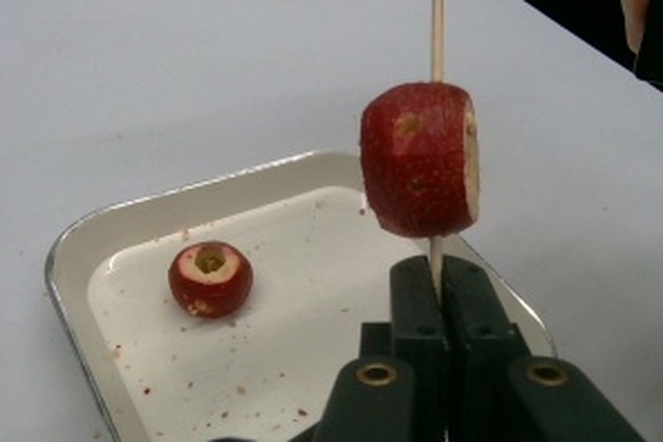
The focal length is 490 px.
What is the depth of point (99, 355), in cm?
16.2
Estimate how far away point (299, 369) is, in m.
0.177
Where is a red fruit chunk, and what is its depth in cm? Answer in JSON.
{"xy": [209, 270], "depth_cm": 17.9}
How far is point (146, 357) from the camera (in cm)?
16.8
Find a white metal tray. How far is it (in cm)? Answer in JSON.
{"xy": [195, 380], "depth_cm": 16.6}
